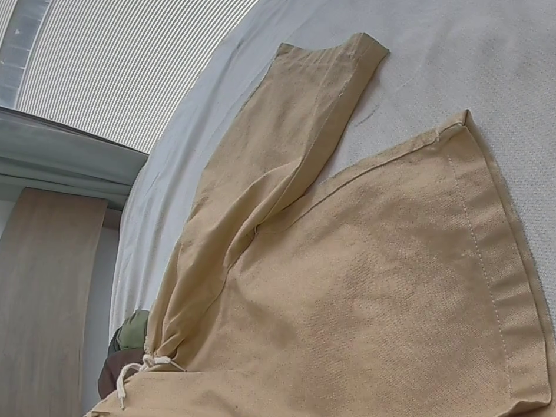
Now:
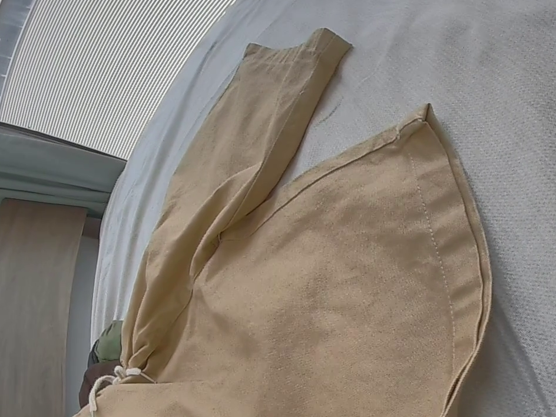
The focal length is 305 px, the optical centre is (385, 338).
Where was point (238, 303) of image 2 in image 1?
[274, 292]
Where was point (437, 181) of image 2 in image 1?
[476, 181]
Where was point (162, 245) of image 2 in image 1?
[196, 236]
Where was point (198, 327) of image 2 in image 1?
[230, 316]
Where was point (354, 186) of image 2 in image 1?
[394, 183]
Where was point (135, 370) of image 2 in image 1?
[165, 359]
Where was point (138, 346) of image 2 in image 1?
[168, 335]
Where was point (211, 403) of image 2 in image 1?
[243, 389]
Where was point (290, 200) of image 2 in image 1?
[329, 196]
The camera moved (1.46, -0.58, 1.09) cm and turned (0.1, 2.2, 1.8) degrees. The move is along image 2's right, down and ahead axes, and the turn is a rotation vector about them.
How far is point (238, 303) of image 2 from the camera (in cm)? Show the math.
Same point in image 1: (274, 292)
Lens distortion: too large to triangulate
Depth by eye ≈ 21.7 cm
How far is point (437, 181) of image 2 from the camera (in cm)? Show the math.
Same point in image 1: (476, 181)
Lens distortion: too large to triangulate
Depth by eye ≈ 13.6 cm
